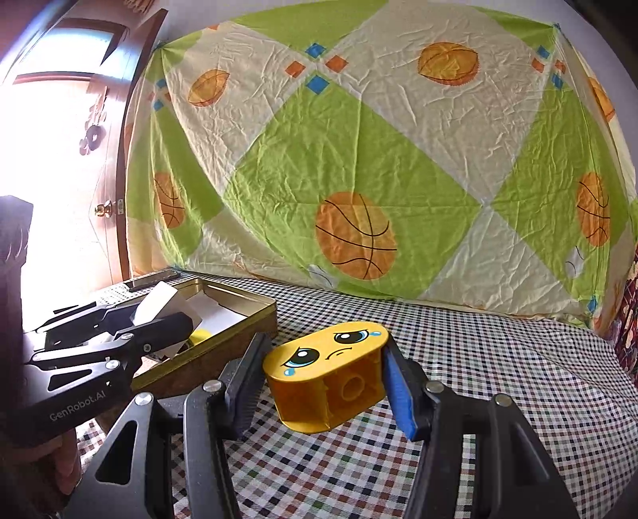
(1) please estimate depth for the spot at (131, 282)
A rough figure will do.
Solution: I'd estimate 496 mm.
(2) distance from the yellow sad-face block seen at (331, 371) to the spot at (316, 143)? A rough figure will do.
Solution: It's about 431 mm.
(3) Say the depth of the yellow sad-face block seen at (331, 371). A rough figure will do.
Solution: Close to 89 mm.
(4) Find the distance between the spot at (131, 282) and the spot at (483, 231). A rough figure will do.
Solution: Approximately 801 mm.
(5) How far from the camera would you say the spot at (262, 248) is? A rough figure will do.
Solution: Looks like 532 mm.
